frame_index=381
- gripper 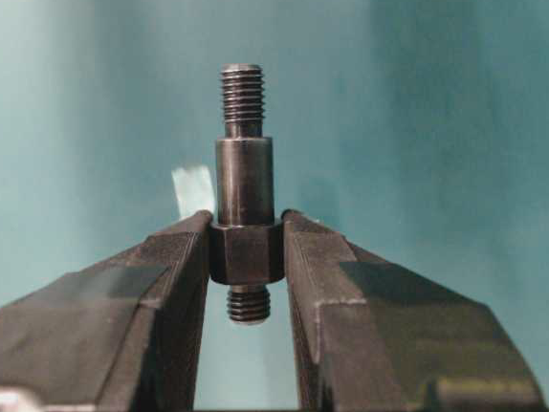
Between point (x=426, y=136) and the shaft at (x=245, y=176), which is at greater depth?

point (x=426, y=136)

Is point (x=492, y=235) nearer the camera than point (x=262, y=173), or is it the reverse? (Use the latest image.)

point (x=262, y=173)

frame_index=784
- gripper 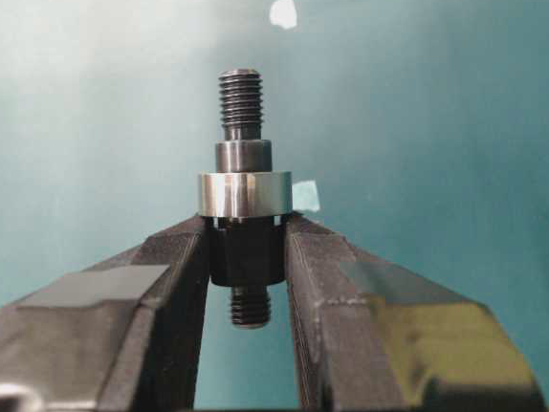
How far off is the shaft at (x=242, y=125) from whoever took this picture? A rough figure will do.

15cm

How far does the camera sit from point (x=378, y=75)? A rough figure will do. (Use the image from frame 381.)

18cm

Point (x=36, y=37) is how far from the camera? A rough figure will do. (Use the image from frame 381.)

18cm

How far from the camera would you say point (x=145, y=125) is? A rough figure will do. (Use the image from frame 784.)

23cm

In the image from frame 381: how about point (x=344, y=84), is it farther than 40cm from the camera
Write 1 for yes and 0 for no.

0

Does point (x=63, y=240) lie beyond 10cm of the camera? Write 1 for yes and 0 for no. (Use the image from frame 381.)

1

